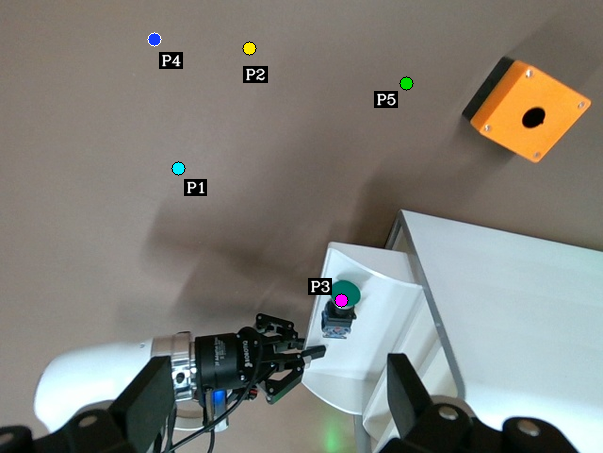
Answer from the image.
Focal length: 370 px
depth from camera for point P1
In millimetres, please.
484 millimetres.
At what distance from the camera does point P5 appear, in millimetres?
408 millimetres.
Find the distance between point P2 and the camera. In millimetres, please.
398 millimetres.
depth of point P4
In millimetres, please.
398 millimetres.
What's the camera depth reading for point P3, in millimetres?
441 millimetres.
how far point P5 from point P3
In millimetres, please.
261 millimetres.
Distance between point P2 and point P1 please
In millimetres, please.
180 millimetres.
